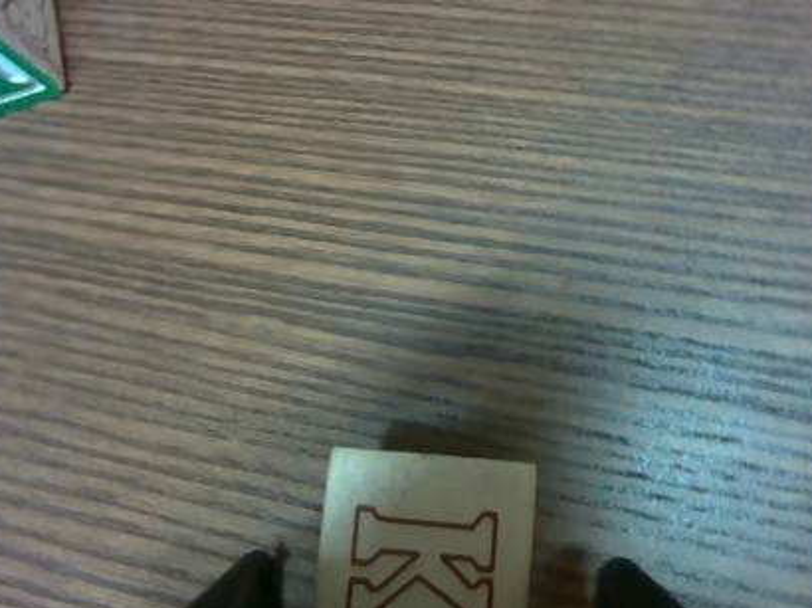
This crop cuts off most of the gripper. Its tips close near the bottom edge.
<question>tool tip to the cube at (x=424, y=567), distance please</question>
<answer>The cube at (x=424, y=567) lies roughly 0.5 cm from the fingertips.</answer>
